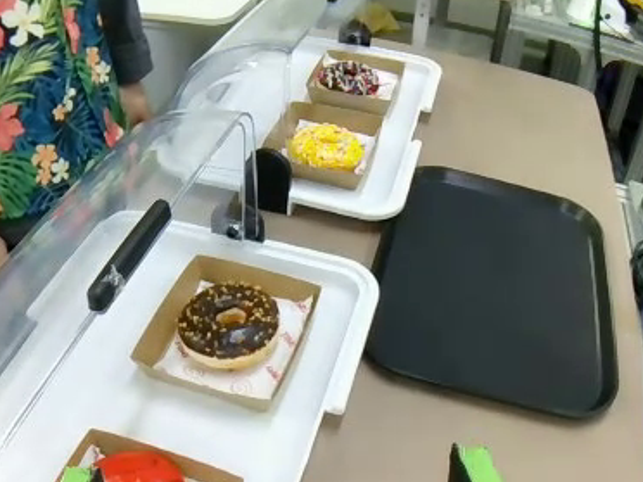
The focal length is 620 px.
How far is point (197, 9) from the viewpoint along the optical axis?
116.3 centimetres

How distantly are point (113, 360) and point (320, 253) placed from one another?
0.233 meters

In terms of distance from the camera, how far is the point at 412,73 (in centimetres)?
101.4

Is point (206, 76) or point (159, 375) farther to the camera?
point (206, 76)

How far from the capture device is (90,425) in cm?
47.8

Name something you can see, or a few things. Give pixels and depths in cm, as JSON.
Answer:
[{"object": "black tray", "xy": [493, 289], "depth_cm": 65.0}]

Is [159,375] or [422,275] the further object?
[422,275]

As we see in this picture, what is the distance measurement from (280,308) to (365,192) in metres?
0.214

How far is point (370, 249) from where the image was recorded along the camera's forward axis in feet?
2.247

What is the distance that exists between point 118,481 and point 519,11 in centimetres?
171.7

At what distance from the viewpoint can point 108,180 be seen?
455 mm

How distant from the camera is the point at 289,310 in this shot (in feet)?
1.937

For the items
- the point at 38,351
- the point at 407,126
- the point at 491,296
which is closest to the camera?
the point at 38,351

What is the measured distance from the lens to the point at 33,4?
567 mm

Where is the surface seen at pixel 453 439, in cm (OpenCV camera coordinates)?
(11.5, 16.6, 50.5)

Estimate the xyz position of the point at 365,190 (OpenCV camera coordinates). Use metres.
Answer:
(0.053, -0.060, 0.742)

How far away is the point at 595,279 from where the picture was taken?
677 mm

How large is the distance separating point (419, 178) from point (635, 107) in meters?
1.851
